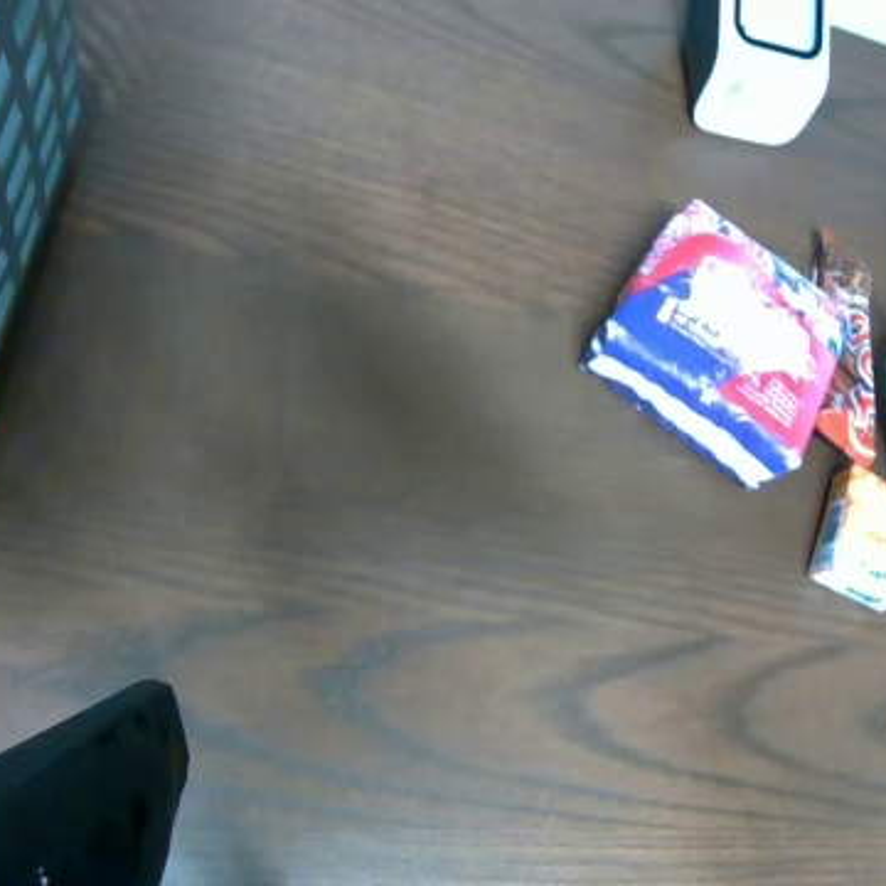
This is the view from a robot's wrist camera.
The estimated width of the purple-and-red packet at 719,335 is 13.5 cm.
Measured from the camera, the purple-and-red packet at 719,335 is 46.4 cm away.
